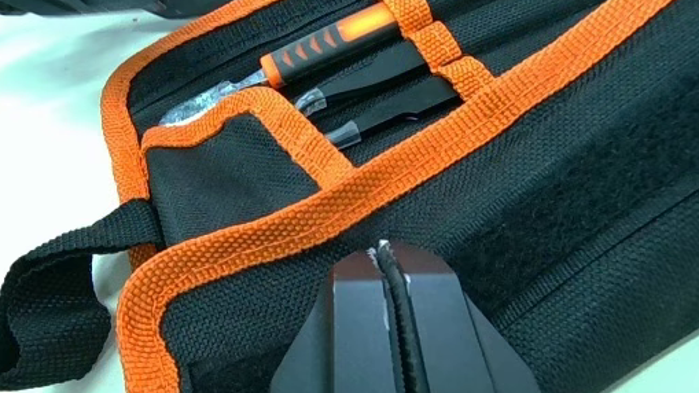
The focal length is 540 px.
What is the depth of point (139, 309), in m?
0.106
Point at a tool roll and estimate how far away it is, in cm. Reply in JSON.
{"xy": [580, 161], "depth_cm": 9.9}
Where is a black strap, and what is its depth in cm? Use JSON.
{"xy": [48, 331], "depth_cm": 11.5}
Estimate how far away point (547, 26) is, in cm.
13.6
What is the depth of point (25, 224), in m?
0.156
